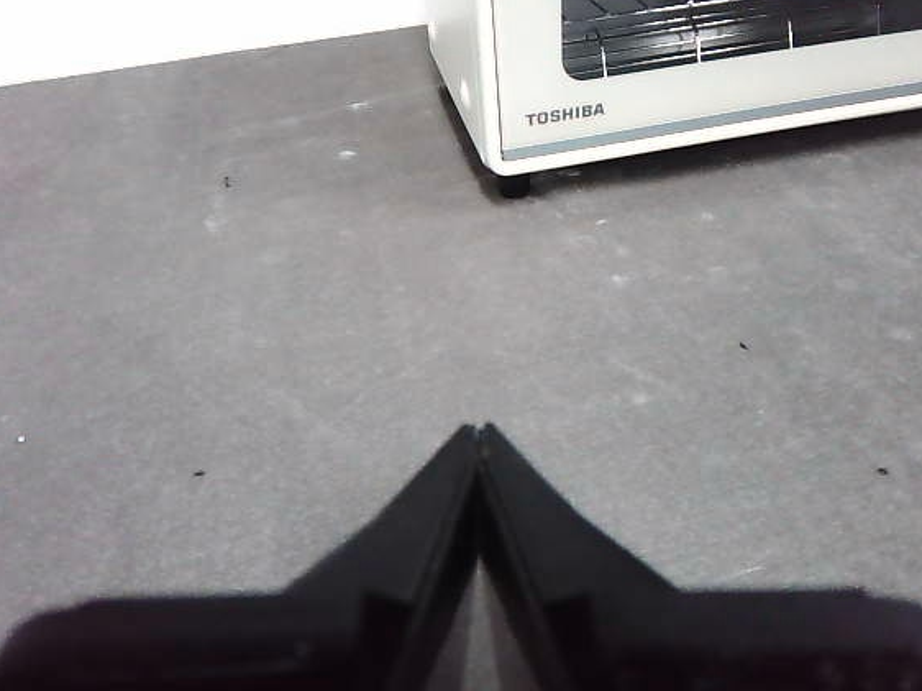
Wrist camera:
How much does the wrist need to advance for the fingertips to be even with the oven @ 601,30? The oven @ 601,30: 27.5 centimetres.
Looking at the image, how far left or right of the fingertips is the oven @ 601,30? Something like 5.9 centimetres right.
